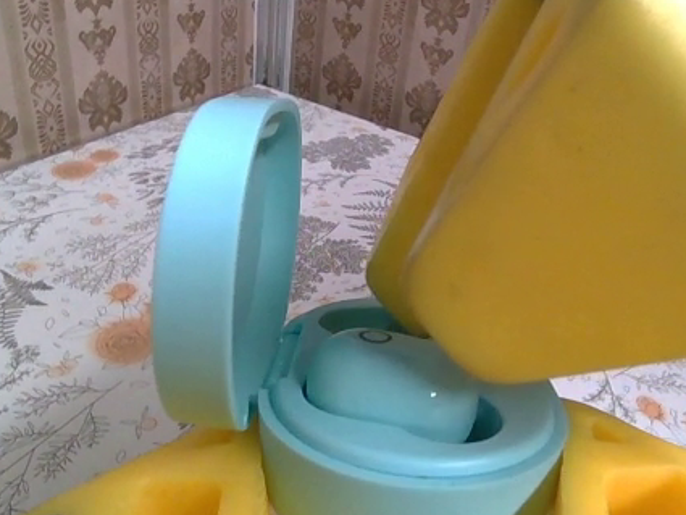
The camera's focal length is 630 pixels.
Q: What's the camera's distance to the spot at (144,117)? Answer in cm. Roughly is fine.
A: 80 centimetres
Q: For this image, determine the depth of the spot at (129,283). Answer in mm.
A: 509 millimetres
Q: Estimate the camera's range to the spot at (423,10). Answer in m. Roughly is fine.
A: 0.79 metres
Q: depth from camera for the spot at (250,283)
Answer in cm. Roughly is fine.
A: 9 centimetres
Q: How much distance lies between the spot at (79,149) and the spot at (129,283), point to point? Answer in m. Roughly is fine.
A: 0.25 metres
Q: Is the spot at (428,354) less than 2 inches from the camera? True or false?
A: false
